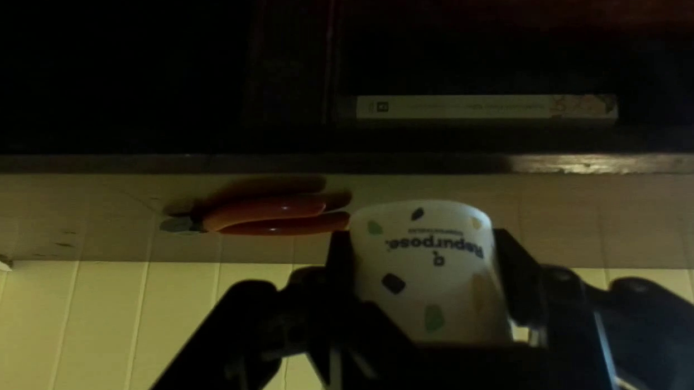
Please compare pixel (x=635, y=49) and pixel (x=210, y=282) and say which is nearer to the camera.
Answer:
pixel (x=635, y=49)
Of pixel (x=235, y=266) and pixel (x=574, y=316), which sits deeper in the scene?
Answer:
pixel (x=235, y=266)
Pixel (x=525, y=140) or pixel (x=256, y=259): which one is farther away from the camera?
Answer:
pixel (x=256, y=259)
